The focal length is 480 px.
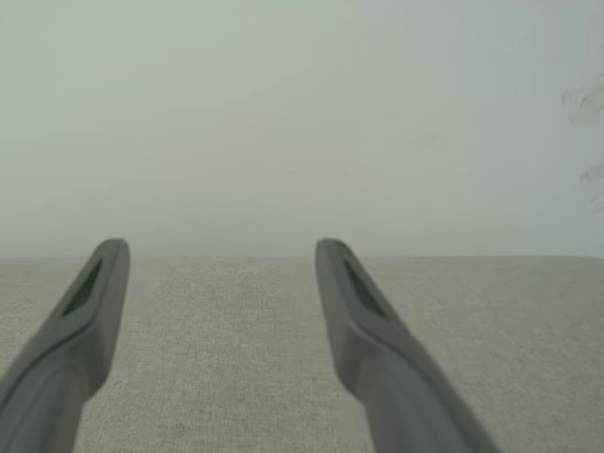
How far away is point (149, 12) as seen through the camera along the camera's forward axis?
21.38 inches

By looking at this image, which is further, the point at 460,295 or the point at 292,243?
the point at 292,243

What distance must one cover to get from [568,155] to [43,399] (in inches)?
26.80

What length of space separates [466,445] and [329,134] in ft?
1.85

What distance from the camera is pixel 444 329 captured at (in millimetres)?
366

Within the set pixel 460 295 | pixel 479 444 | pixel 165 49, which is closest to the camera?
pixel 479 444

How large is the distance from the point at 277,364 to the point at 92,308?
0.25 meters

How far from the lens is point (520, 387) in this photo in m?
0.32

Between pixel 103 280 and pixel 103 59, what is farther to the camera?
pixel 103 59

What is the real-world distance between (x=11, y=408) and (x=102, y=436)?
0.23 m

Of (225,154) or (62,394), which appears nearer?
(62,394)

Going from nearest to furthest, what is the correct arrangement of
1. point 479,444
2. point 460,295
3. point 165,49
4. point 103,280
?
point 479,444
point 103,280
point 460,295
point 165,49

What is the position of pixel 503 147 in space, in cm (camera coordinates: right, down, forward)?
(24.2, -9.7, 62.7)

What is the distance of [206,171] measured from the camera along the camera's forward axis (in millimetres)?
625

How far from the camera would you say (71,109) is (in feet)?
1.91

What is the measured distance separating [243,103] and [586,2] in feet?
1.29

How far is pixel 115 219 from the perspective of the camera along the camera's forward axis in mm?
649

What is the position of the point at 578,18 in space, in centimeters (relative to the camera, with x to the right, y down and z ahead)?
(30.3, -23.0, 57.2)

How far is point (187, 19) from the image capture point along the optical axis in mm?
549

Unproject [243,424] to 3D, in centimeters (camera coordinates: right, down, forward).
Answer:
(-3.4, 11.5, 27.3)

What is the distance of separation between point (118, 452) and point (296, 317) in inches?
6.50

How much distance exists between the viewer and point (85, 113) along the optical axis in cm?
58.6

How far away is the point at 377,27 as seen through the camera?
22.27 inches
